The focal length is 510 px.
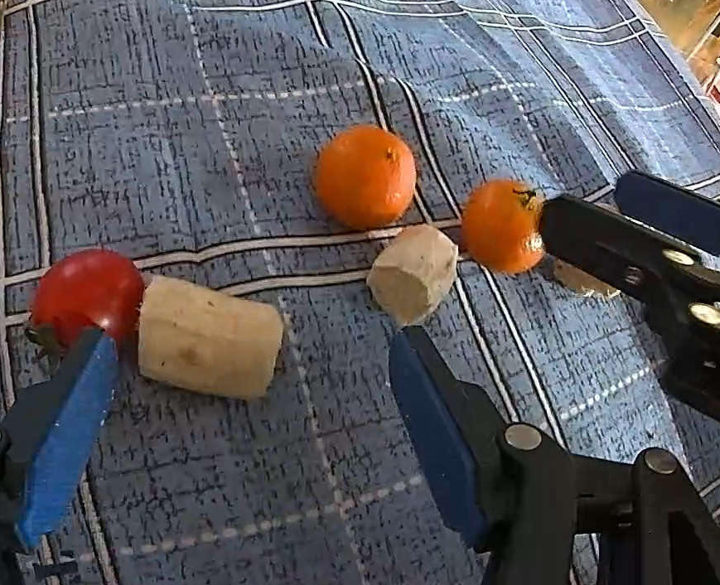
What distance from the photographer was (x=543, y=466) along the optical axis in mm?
76

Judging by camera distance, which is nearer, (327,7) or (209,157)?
(209,157)

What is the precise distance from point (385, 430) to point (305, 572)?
0.160 feet

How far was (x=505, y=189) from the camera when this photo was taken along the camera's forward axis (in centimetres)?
17.8

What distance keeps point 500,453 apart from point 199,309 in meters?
0.079

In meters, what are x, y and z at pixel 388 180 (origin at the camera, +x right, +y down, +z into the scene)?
(0.010, -0.036, 0.164)

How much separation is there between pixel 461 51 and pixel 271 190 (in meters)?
0.143

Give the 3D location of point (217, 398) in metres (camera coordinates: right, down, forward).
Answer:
(-0.038, 0.030, 0.136)

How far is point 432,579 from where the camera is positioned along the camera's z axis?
0.136 meters

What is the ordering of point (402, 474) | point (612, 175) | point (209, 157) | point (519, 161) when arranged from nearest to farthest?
point (402, 474), point (209, 157), point (519, 161), point (612, 175)

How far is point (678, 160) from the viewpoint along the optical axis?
300 millimetres

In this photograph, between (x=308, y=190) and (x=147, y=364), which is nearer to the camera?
(x=147, y=364)

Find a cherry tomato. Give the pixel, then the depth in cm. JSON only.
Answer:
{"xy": [89, 297], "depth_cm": 11.2}

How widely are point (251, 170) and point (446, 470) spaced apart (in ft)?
0.420

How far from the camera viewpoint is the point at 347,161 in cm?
16.1

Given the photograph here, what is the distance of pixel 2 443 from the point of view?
6.5 cm

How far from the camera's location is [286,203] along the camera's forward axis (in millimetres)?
174

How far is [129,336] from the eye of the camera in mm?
119
